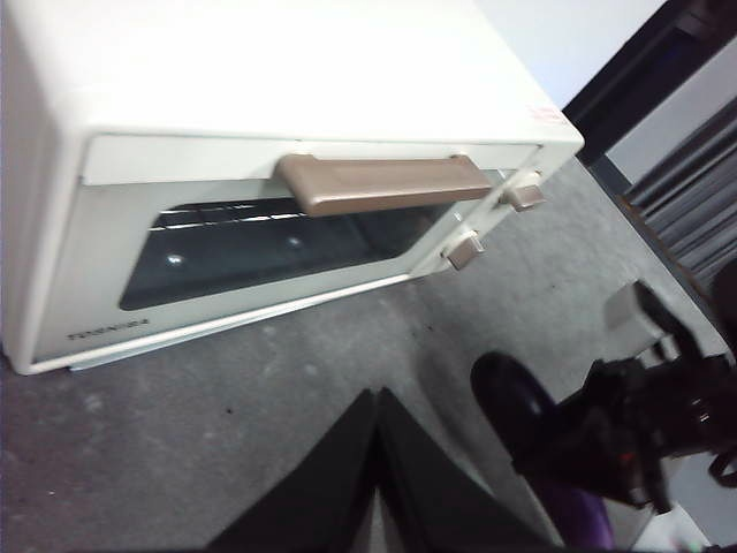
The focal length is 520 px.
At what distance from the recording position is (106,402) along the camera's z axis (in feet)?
1.02

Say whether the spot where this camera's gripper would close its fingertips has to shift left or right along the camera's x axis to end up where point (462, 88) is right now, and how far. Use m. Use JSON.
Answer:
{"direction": "right", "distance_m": 0.051}

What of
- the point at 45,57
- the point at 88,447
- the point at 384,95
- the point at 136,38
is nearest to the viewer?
the point at 45,57

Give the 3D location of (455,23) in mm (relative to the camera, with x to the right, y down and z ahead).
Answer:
(57, -185, 384)

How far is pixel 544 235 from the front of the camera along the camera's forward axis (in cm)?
75.9

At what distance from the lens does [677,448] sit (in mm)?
316

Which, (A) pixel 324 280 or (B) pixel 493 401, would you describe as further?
(B) pixel 493 401

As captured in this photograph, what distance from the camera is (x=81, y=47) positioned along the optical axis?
0.17 meters

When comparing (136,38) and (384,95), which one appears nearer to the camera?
(136,38)

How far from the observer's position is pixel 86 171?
173 millimetres

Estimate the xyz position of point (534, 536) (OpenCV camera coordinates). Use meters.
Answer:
(0.020, 0.032, 0.066)

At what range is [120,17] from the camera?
187mm

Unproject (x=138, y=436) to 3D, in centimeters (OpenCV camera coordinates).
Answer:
(-14.1, 9.4, 31.1)

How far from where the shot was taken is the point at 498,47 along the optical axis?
0.40 metres

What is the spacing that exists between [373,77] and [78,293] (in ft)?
0.57

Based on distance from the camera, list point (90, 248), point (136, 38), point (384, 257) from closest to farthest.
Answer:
point (136, 38) → point (90, 248) → point (384, 257)

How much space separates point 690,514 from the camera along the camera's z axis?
1.861ft

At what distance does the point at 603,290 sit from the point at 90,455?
0.68 metres

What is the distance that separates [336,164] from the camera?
0.23m

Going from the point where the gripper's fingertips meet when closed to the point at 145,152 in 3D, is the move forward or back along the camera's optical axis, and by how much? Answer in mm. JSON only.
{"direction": "forward", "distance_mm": 56}

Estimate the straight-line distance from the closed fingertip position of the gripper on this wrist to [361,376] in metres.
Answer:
0.31

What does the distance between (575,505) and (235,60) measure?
354 mm

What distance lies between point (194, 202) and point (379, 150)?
9.0 cm

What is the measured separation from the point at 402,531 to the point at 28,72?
181 mm

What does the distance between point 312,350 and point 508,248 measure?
360 mm

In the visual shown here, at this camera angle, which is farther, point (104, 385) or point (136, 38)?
point (104, 385)

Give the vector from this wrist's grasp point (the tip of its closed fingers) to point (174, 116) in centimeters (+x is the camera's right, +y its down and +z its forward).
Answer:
(-6.9, -8.3, 5.2)
